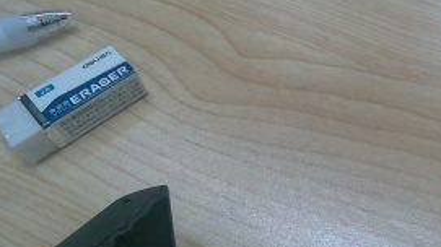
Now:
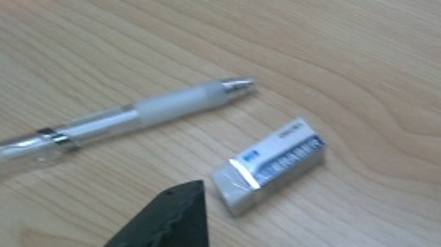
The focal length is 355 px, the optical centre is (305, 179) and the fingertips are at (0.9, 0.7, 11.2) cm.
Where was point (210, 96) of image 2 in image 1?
[9, 34]
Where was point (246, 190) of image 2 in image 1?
[35, 129]
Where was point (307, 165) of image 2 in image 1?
[121, 98]
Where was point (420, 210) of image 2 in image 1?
[251, 135]
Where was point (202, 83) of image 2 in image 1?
out of view
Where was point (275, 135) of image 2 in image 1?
[78, 66]
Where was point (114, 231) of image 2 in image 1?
out of view
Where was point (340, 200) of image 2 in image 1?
[161, 134]
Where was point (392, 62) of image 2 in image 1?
out of view
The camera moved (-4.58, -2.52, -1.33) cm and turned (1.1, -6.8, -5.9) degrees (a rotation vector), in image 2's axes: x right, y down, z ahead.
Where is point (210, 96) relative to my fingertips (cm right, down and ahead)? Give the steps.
Match in image 1: (9, 34)
Lens distortion: small
With the camera's turn undone = (9, 34) rotated by (-1.1, 6.8, 5.9) degrees = (90, 28)
Disparity in x = 90 - 210 = -120 px
Pixels from centre = 90 - 305 = -215 px
Depth = (focal length * move right - pixels from centre * move ahead) / disparity = (355 * (-4.58) - (-215) * (-1.33)) / (-120) = (-1625.9 - 285.95) / (-120) = -1911.85 / (-120) = 15.9 cm
Right of the camera = (x - centre x) * depth / focal length = (210 - 305) * 15.9 / 355 = -4.3 cm
Down from the camera = (y - centre y) * depth / focal length = (96 - 179) * 15.9 / 355 = -3.7 cm
Offset = (right, down, depth) - fingertips = (-4.3, -3.7, 15.9) - (0.9, 0.7, 11.2) = (-5.2, -4.4, 4.7) cm
If I closed now, would that point be between the fingertips? no
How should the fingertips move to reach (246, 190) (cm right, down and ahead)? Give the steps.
Match in image 1: (35, 129)
Lens distortion: small
With the camera's turn undone = (35, 129) rotated by (-1.1, 6.8, 5.9) degrees = (102, 116)
Disparity in x = 102 - 246 = -144 px
Pixels from centre = 102 - 305 = -203 px
Depth = (focal length * move right - pixels from centre * move ahead) / disparity = (355 * (-4.58) - (-203) * (-1.33)) / (-144) = (-1625.9 - 269.99) / (-144) = -1895.89 / (-144) = 13.2 cm
Right of the camera = (x - centre x) * depth / focal length = (246 - 305) * 13.2 / 355 = -2.2 cm
Down from the camera = (y - centre y) * depth / focal length = (190 - 179) * 13.2 / 355 = 0.4 cm
Offset = (right, down, depth) - fingertips = (-2.2, 0.4, 13.2) - (0.9, 0.7, 11.2) = (-3.1, -0.3, 2.0) cm
If I closed now, would that point be between the fingertips? no
